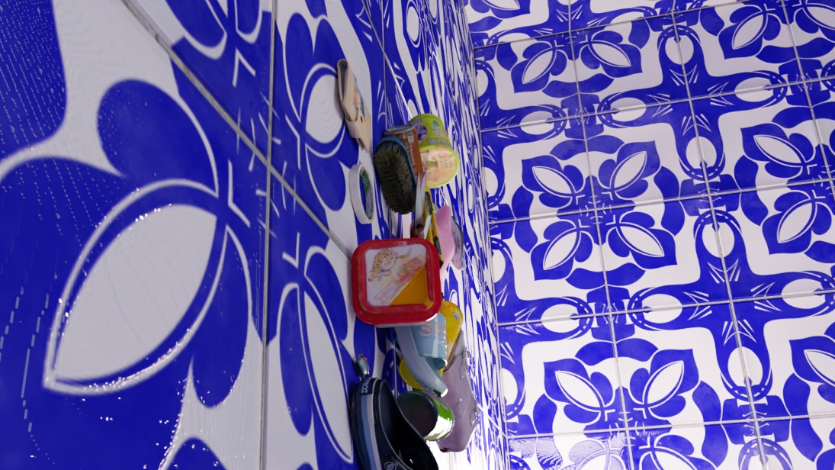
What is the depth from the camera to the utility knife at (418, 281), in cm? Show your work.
Edge pixels: (430, 203), (405, 308)
Actual size across the view ~ 17.7 cm
Size in the image = sqrt((430 - 405)**2 + (308 - 203)**2) = 108 px
Focal length ~ 700 px
Depth = focal length * actual size / size in the image = 700 * 17.7 / 108 = 114.7 cm
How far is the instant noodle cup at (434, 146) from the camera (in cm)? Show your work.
Edge pixels: (425, 113), (446, 184)
Actual size across the view ~ 14.8 cm
Size in the image = sqrt((446 - 425)**2 + (184 - 113)**2) = 74 px
Depth = focal length * actual size / size in the image = 700 * 14.8 / 74 = 140.0 cm
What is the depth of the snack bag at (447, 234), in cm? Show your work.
Edge pixels: (446, 205), (455, 268)
Actual size across the view ~ 13.0 cm
Size in the image = sqrt((455 - 446)**2 + (268 - 205)**2) = 64 px
Depth = focal length * actual size / size in the image = 700 * 13.0 / 64 = 142.2 cm
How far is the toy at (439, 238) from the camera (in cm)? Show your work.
Edge pixels: (415, 210), (462, 267)
Actual size across the view ~ 13.4 cm
Size in the image = sqrt((462 - 415)**2 + (267 - 210)**2) = 74 px
Depth = focal length * actual size / size in the image = 700 * 13.4 / 74 = 126.8 cm
